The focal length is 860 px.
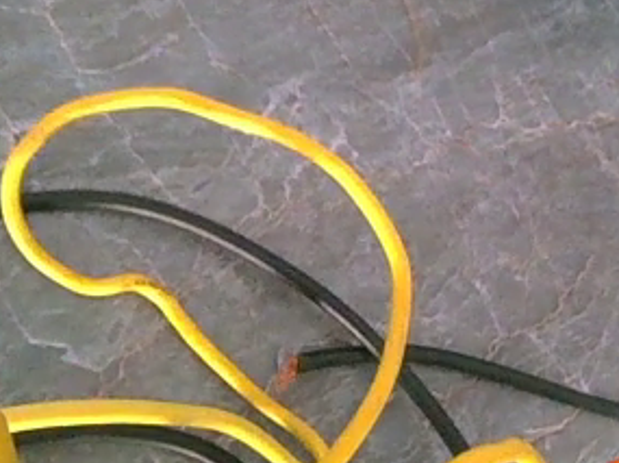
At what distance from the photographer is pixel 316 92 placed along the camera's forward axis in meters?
0.17

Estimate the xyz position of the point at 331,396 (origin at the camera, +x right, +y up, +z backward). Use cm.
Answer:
(0.4, -2.9, -15.8)

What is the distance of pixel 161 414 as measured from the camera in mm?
148

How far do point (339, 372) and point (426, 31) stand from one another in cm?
7.1

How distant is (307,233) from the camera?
0.16 metres

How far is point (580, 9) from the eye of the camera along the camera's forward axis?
0.19 m

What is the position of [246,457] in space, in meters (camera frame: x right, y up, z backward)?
(-0.010, -0.038, -0.152)

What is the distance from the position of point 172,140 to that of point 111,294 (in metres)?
0.03

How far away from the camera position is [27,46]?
15.0 cm

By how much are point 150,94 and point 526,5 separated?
85 millimetres

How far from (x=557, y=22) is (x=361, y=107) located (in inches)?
2.12

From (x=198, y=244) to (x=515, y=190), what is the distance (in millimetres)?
66

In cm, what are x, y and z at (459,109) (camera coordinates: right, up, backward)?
(3.1, 2.5, -17.4)

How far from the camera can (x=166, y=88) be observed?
0.16m

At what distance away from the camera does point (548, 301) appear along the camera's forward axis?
17.4 cm

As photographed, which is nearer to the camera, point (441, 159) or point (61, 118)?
point (61, 118)

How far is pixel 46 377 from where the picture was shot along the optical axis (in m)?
0.14

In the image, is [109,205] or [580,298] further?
[580,298]

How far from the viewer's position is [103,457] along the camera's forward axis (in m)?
0.14

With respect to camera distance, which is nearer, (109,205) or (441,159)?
(109,205)
